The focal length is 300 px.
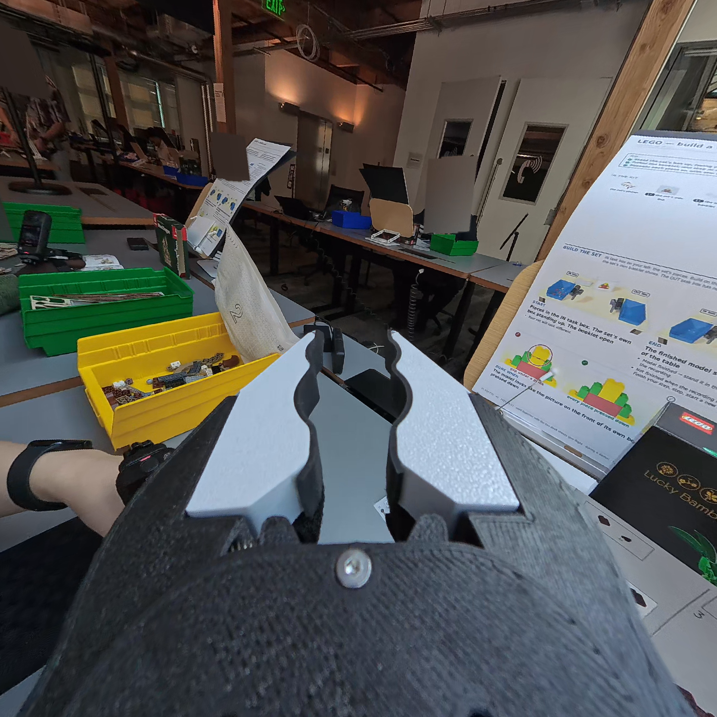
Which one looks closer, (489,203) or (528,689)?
(528,689)

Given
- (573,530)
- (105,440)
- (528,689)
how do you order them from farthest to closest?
(105,440) > (573,530) > (528,689)

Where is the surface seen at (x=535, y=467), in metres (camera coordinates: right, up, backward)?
(0.042, -0.026, -0.071)

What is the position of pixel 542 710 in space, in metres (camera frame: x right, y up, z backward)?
(0.023, -0.043, -0.037)

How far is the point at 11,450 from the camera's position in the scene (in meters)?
0.275

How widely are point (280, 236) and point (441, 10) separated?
3.503 metres

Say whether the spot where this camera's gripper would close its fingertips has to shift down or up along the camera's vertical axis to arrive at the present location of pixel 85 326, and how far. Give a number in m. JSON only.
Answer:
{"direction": "up", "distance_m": 0.050}

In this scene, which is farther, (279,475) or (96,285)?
(96,285)

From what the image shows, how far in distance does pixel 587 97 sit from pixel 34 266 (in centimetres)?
486.4

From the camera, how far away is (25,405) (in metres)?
0.490

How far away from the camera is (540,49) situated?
10.996 feet

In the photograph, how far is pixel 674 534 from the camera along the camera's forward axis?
24.8 cm

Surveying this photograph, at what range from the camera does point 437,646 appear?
0.042 m

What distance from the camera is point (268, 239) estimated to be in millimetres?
4630

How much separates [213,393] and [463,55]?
5422mm

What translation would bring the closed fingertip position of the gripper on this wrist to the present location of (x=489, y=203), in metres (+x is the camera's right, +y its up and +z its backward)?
(1.818, 2.129, -4.010)

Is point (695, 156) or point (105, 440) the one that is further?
point (105, 440)

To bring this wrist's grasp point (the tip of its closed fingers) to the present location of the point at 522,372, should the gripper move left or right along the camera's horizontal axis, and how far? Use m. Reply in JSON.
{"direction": "right", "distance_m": 0.233}

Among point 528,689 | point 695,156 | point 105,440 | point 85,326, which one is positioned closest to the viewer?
point 528,689

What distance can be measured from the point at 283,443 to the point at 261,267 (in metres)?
3.881

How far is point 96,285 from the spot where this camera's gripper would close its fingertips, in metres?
0.879

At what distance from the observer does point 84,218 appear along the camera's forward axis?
132.4 centimetres

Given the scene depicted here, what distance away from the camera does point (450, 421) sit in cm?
8.4

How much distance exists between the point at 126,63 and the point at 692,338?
7.944 metres

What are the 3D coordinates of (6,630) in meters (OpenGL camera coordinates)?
(-0.308, -0.237, -0.263)

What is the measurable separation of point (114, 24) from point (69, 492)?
7.885 metres

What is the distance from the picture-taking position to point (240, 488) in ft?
0.219
